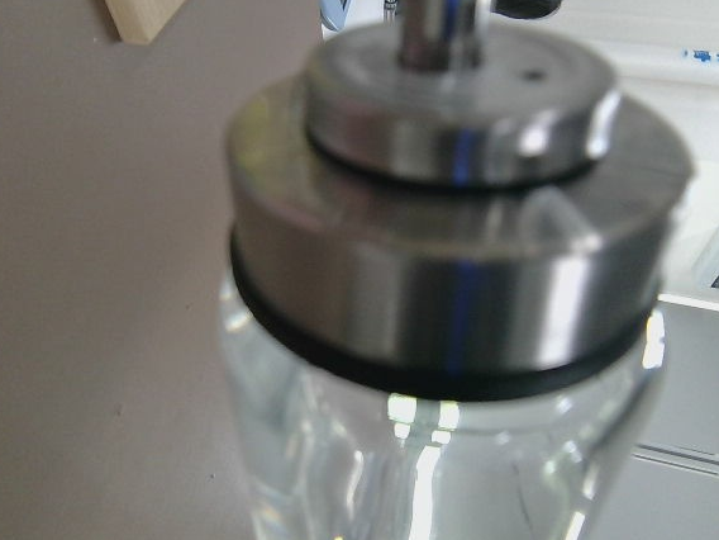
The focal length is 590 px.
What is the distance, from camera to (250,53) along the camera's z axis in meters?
0.471

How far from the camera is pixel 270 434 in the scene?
12.80 inches

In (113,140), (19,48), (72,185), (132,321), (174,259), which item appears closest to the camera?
(19,48)

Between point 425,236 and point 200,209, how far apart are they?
0.659 feet

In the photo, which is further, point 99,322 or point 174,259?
point 174,259

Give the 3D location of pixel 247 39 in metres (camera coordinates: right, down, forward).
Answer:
(-0.089, -0.182, 0.462)

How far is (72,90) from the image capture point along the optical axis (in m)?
0.291

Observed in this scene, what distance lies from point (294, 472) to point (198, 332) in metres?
0.200

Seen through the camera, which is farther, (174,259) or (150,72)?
(174,259)

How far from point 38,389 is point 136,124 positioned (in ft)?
0.522

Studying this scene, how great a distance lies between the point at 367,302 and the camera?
1.043 feet

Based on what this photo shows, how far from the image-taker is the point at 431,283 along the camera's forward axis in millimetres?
314

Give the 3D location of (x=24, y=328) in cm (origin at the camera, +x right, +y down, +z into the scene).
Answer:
(-16.7, 2.9, 28.9)

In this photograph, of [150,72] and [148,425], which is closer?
[150,72]

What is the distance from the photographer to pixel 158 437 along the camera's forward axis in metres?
0.442

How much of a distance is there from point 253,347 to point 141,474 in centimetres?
16.0

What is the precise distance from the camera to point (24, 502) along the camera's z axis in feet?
1.021

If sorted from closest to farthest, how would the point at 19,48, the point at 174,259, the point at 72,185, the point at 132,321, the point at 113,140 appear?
1. the point at 19,48
2. the point at 72,185
3. the point at 113,140
4. the point at 132,321
5. the point at 174,259

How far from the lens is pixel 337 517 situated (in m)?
0.288

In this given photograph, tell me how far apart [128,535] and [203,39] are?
1.175 ft

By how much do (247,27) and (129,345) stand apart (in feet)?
0.852

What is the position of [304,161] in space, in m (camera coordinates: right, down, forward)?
(-0.035, -0.068, 0.369)

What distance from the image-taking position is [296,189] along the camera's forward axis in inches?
13.64
